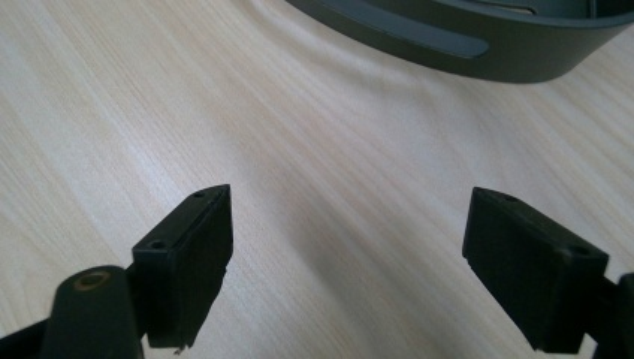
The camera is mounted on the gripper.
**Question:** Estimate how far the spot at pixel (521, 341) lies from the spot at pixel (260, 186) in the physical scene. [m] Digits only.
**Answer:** 0.121

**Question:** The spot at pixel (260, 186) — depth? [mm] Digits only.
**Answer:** 141

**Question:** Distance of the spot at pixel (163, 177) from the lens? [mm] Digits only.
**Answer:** 145

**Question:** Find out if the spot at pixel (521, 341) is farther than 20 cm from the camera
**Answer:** Nope.

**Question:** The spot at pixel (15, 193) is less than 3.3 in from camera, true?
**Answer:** Nope.

